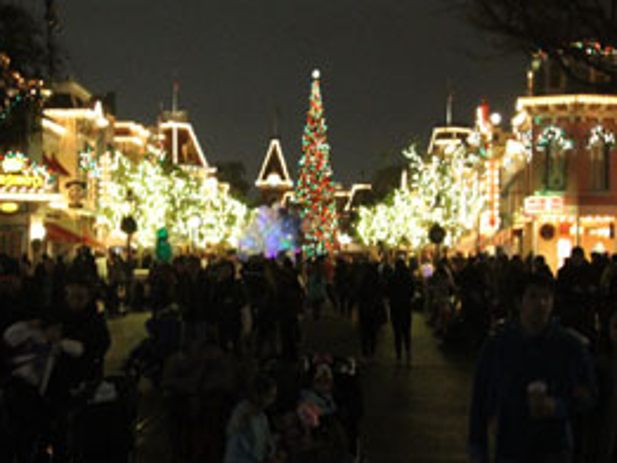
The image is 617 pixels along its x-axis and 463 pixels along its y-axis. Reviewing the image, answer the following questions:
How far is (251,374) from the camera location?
10281mm

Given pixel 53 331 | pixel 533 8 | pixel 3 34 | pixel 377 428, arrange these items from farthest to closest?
1. pixel 3 34
2. pixel 533 8
3. pixel 377 428
4. pixel 53 331

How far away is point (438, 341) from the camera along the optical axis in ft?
96.4

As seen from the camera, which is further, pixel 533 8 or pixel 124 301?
pixel 124 301

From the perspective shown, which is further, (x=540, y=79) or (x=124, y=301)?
(x=540, y=79)

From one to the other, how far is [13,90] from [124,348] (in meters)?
12.2

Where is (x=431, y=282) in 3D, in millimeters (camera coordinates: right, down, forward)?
(3107, 1284, 34837)

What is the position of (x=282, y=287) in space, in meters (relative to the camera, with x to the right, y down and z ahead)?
(-0.42, 0.90, 22.21)

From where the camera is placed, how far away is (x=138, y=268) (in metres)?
56.7

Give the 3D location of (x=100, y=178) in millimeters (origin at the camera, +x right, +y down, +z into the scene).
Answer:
(-11430, -2920, 75096)

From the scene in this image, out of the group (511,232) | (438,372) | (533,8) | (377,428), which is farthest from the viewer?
(511,232)

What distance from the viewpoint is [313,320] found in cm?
3693

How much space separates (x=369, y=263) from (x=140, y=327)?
10156mm

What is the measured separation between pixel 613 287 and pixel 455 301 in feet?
25.4

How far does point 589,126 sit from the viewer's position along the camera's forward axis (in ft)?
193

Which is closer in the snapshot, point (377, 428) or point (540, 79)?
point (377, 428)

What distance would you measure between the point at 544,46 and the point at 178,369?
1777cm

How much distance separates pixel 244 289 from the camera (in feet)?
77.1

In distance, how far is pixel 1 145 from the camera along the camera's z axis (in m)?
37.5

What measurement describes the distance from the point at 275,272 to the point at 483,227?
5132 cm

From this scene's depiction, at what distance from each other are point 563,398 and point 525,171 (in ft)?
189

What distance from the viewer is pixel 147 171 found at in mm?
79691

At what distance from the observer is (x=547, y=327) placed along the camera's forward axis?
752 cm
